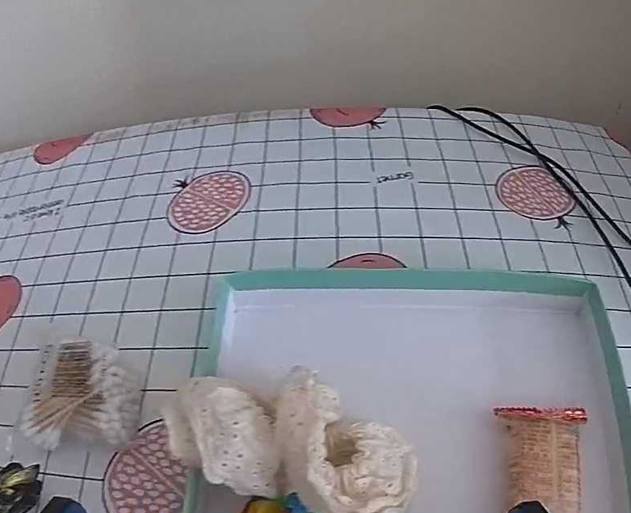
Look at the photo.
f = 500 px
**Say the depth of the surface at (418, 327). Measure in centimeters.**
I'd estimate 30.9 centimeters.

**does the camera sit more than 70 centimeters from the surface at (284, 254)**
nope

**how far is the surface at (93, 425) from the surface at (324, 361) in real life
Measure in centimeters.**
They're about 14.8 centimeters apart.

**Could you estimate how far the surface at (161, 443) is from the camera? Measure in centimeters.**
It's 28.0 centimeters away.

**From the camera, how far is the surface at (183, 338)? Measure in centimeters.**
Roughly 32.5 centimeters.

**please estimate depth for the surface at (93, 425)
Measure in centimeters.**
It's roughly 27.0 centimeters from the lens.

